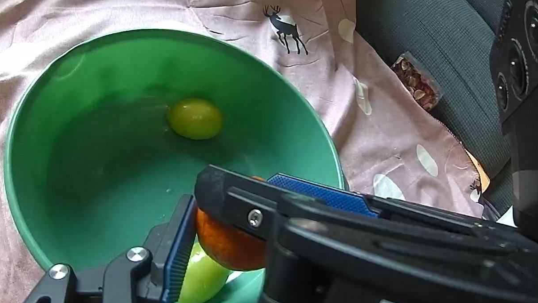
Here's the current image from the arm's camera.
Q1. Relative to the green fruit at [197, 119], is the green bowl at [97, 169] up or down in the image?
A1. down

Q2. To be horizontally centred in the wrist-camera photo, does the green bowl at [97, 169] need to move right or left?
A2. right

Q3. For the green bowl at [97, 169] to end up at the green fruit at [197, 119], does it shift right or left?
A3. right

